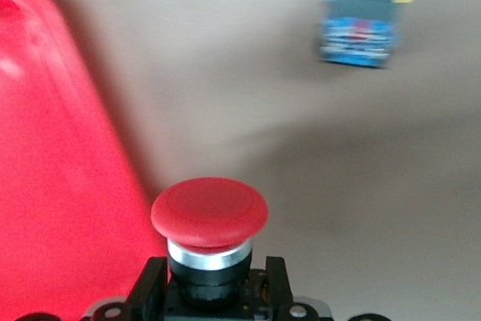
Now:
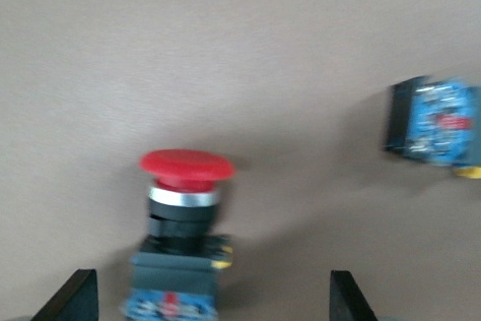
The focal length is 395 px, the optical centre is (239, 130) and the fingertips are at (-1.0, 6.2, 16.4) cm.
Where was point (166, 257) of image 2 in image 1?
out of view
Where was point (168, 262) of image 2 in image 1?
out of view
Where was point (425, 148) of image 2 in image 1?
out of view
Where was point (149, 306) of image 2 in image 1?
[341, 30]
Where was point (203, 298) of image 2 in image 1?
[387, 24]
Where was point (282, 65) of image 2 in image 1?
out of view
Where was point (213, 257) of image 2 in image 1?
out of view
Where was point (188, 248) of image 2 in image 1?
out of view
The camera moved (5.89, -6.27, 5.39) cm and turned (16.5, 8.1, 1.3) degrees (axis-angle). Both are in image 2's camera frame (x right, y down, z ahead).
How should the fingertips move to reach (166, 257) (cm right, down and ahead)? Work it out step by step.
In image 1: out of view, so can't triangulate
Estimated depth ≈ 15.8 cm
Right of the camera = (x - centre x) × depth / focal length = (166 - 239) × 15.8 / 395 = -2.9 cm
Down from the camera = (y - centre y) × depth / focal length = (257 - 130) × 15.8 / 395 = 5.1 cm
From the fingertips = (right, down, depth) - fingertips = (-2.9, 5.1, 15.8) - (-1.0, 6.2, 16.4) = (-1.9, -1.1, -0.6) cm
Would the fingertips close on that exact spot? maybe
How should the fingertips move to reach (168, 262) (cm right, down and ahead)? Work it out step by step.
In image 1: out of view, so can't triangulate
Estimated depth ≈ 15.8 cm
Right of the camera = (x - centre x) × depth / focal length = (168 - 239) × 15.8 / 395 = -2.8 cm
Down from the camera = (y - centre y) × depth / focal length = (262 - 130) × 15.8 / 395 = 5.3 cm
From the fingertips = (right, down, depth) - fingertips = (-2.8, 5.3, 15.8) - (-1.0, 6.2, 16.4) = (-1.8, -0.9, -0.6) cm
Would the fingertips close on that exact spot? yes
